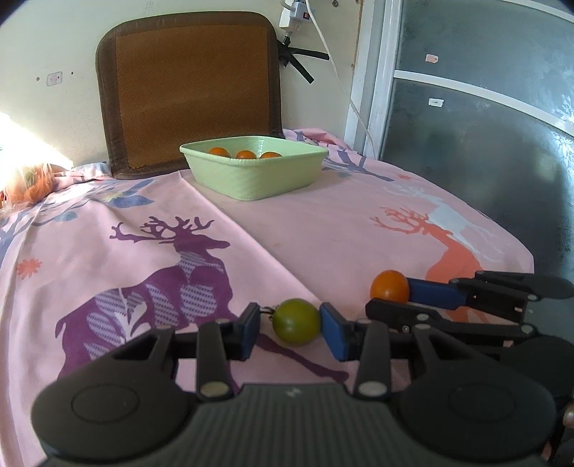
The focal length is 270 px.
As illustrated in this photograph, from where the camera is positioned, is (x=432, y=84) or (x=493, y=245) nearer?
(x=493, y=245)

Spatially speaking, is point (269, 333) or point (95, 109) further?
point (95, 109)

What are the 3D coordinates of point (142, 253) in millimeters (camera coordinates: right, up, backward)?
(-123, -5, -194)

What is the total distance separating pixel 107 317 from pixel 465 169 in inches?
26.76

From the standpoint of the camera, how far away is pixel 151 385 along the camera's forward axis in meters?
0.056

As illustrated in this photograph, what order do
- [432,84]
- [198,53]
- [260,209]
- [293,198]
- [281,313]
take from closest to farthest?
1. [281,313]
2. [260,209]
3. [293,198]
4. [198,53]
5. [432,84]

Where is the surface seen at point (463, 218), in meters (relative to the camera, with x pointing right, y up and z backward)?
(0.267, 0.044, -0.357)

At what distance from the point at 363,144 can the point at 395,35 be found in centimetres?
34.8

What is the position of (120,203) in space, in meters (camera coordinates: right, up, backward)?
(-0.214, 0.053, -0.278)

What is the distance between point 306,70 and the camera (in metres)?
0.564

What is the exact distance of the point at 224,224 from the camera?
253 millimetres

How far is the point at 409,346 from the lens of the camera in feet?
0.286

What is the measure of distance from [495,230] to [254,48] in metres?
0.574

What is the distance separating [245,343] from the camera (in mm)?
104

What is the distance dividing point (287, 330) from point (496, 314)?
13.7 cm

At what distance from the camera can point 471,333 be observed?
100mm

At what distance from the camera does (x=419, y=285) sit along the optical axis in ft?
0.568

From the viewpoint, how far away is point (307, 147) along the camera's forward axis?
390 mm

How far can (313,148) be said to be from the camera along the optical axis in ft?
1.252

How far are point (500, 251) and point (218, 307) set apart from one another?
36.3 cm

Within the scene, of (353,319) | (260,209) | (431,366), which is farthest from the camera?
(260,209)

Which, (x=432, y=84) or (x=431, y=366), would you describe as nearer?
(x=431, y=366)

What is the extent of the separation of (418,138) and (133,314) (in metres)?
0.687
